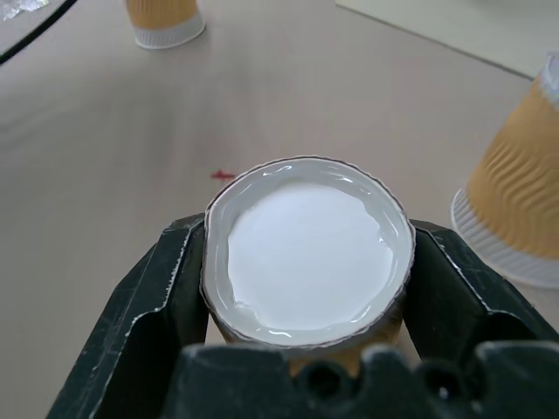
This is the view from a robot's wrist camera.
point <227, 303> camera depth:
3.0 inches
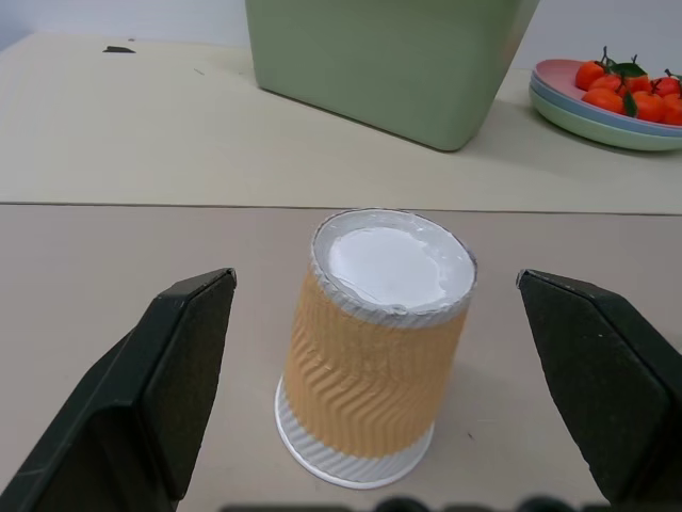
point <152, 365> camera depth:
2.4 inches
